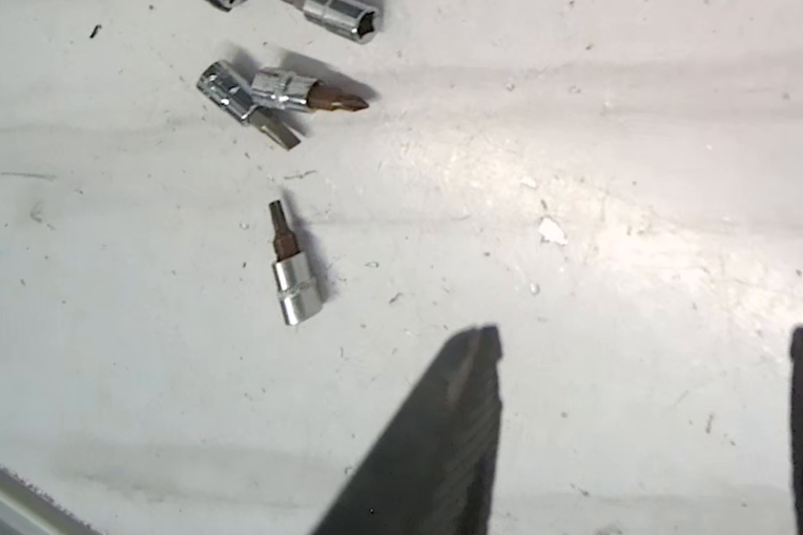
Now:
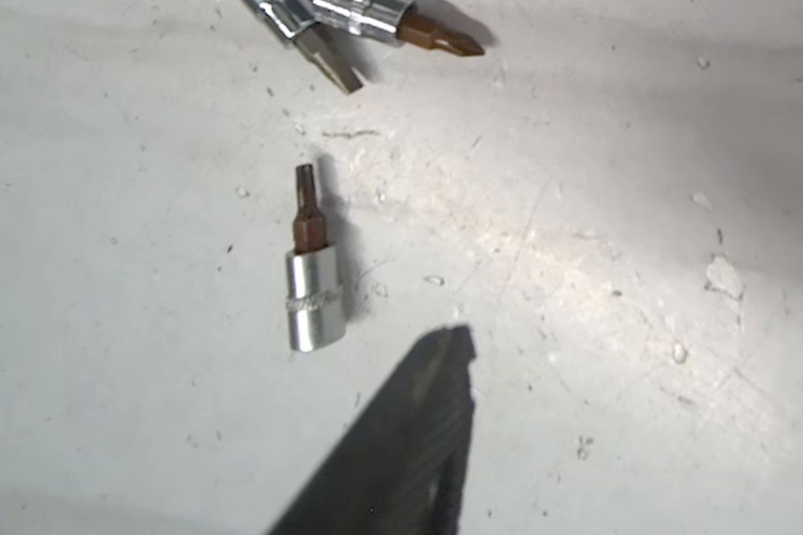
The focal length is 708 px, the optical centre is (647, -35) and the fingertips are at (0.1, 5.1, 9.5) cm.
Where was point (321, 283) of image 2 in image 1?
[297, 277]
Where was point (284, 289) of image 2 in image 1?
[275, 285]
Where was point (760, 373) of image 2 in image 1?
[587, 293]
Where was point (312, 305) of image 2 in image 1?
[293, 293]
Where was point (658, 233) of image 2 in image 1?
[504, 209]
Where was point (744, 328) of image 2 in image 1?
[571, 264]
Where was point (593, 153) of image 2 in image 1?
[453, 161]
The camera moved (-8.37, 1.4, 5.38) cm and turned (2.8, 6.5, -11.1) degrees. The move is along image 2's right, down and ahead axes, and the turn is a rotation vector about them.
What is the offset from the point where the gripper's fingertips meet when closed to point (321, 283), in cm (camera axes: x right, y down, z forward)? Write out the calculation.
In image 1: (297, 277)
Lens distortion: small
Without the rotation = (297, 277) rotated by (-2.8, -6.5, 11.1) degrees = (118, 254)
Shift in x = 118 − 321 = -203 px
Pixels from centre = 118 − 647 = -529 px
Depth = (focal length × move right − pixels from centre × move ahead) ÷ shift = (708 × (-8.37) − (-529) × 5.38) ÷ (-203) = (-5925.96 − (-2846.02)) ÷ (-203) = -3079.94 ÷ (-203) = 15.2 cm
Right of the camera ≈ -7.0 cm
Down from the camera ≈ 6.4 cm
Offset = (right, down, depth) − fingertips = (-7.0, 6.4, 15.2) − (0.1, 5.1, 9.5) = (-7.1, 1.3, 5.7) cm
Between the fingers? no
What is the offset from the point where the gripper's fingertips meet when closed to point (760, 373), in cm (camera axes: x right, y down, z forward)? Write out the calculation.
In image 1: (587, 293)
Lens distortion: small
Without the rotation = (587, 293) rotated by (-2.8, -6.5, 11.1) degrees = (434, 317)
Shift in x = 434 − 760 = -326 px
Pixels from centre = 434 − 647 = -213 px
Depth = (focal length × move right − pixels from centre × move ahead) ÷ shift = (708 × (-8.37) − (-213) × 5.38) ÷ (-326) = (-5925.96 − (-1145.94)) ÷ (-326) = -4780.02 ÷ (-326) = 14.7 cm
Right of the camera ≈ 2.4 cm
Down from the camera ≈ 7.9 cm
Offset = (right, down, depth) − fingertips = (2.4, 7.9, 14.7) − (0.1, 5.1, 9.5) = (2.3, 2.8, 5.2) cm
Between the fingers? no
